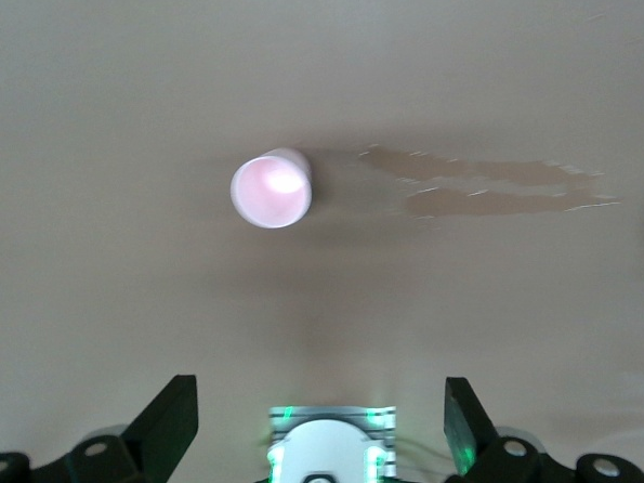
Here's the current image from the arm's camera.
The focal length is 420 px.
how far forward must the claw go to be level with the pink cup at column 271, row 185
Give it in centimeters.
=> 34 centimeters
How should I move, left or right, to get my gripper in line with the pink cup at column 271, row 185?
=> left
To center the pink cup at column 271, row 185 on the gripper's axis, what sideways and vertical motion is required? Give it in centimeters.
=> 8 centimeters left; 8 centimeters up
